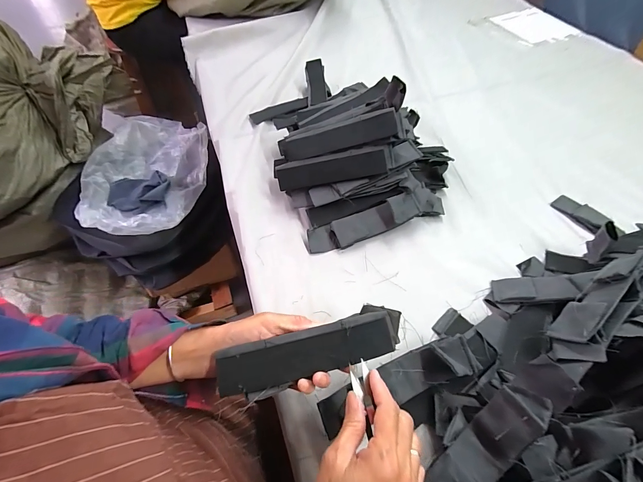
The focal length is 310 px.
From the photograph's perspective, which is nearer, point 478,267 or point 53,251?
point 478,267

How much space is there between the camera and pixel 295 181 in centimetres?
53.6

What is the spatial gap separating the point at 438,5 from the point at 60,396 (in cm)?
145.8

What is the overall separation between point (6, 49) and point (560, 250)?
146.0cm

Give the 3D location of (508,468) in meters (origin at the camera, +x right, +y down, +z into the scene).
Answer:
(0.183, 0.223, 0.304)

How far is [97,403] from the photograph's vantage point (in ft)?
0.61

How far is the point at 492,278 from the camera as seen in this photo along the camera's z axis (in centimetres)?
48.9

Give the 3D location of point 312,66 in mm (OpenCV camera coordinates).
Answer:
(-23, -442, 782)

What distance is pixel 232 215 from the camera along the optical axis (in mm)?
556

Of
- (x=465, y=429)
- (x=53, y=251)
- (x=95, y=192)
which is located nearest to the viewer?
(x=465, y=429)

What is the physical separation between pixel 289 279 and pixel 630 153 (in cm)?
94.7

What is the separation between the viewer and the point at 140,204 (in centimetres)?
89.8

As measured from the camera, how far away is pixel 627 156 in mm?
781

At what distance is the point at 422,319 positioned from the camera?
1.465 ft

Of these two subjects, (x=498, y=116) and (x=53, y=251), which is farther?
(x=53, y=251)

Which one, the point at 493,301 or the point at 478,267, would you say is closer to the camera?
the point at 493,301

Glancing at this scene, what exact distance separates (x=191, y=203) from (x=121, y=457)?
78.9 centimetres

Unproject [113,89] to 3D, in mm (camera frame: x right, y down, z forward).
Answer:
(-710, -520, 1058)

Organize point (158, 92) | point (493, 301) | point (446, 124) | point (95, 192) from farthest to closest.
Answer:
point (158, 92) → point (95, 192) → point (446, 124) → point (493, 301)

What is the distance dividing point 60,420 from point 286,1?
1.25 meters

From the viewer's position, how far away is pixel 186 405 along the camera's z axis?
380 mm

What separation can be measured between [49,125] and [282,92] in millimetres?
749

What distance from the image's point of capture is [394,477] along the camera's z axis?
22.8 centimetres
